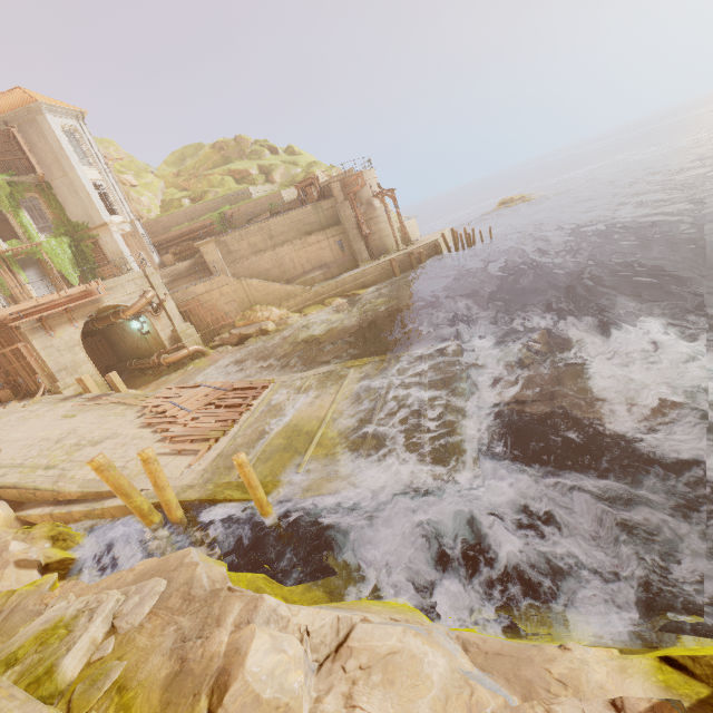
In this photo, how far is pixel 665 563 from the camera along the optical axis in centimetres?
520

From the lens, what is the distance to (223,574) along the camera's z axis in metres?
5.18

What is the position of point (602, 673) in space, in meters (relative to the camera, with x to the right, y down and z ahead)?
(2.20, 2.84, 3.19)

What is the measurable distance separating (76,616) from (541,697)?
5657 millimetres

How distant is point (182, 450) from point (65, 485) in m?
3.41

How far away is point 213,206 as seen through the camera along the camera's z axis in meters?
34.2

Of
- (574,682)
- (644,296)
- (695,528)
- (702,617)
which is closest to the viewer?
(574,682)

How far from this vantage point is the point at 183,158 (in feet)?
151

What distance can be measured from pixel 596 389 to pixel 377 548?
20.4 ft

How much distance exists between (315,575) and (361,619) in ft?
11.5

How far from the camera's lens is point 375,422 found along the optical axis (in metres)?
9.78

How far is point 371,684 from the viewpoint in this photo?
325cm

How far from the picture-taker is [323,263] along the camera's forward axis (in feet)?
97.0

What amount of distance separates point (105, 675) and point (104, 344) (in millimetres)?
28894

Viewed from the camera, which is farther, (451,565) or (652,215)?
(652,215)

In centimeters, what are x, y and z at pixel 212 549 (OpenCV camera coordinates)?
(-347, 464, 856)

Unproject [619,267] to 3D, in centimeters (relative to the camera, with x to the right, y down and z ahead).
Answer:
(1209, -406, 1636)

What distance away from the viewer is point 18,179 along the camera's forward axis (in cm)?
2567

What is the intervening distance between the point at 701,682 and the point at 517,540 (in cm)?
330

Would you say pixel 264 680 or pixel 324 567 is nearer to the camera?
pixel 264 680

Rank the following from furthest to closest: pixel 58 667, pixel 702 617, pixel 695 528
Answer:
pixel 695 528 > pixel 702 617 > pixel 58 667

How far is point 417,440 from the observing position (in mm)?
8500
